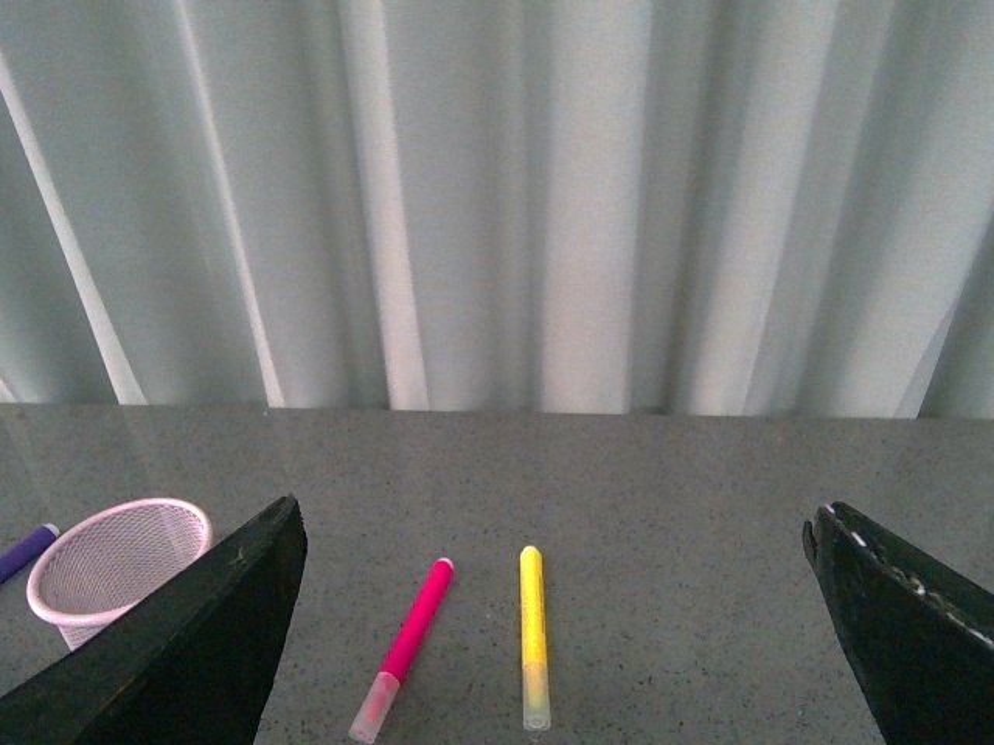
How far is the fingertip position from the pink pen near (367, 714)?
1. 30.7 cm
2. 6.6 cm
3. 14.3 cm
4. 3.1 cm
1. 30.7 cm
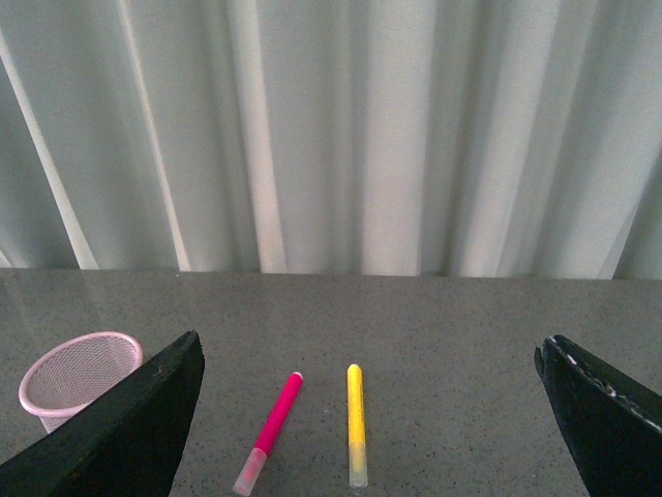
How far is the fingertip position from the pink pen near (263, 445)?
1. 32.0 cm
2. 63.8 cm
1. 32.0 cm
